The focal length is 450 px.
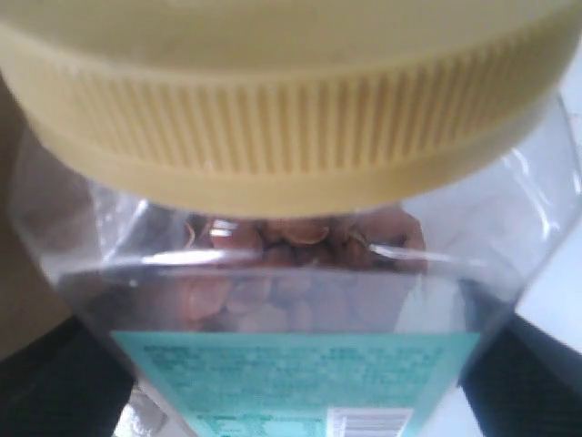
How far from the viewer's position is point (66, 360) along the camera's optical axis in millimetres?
79

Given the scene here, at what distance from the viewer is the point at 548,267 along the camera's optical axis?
20.3 centimetres

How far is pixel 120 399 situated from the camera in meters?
0.082

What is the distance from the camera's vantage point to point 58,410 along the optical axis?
67 mm

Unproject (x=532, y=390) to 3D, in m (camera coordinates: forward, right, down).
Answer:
(0.071, 0.038, 0.030)

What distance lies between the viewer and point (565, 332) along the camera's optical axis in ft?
0.602

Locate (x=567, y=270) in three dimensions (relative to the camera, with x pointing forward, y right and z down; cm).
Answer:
(20.2, 12.4, 3.2)

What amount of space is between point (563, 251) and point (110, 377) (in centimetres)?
20.4

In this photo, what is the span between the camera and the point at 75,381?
75mm

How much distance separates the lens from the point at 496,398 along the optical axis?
2.91 inches

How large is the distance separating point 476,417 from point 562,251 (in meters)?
0.158

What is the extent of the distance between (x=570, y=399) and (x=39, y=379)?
3.27 inches

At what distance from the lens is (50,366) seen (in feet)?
0.252

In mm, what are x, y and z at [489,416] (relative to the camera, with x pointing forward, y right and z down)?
(76, 33, 37)

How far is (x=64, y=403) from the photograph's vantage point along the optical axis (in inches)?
2.71
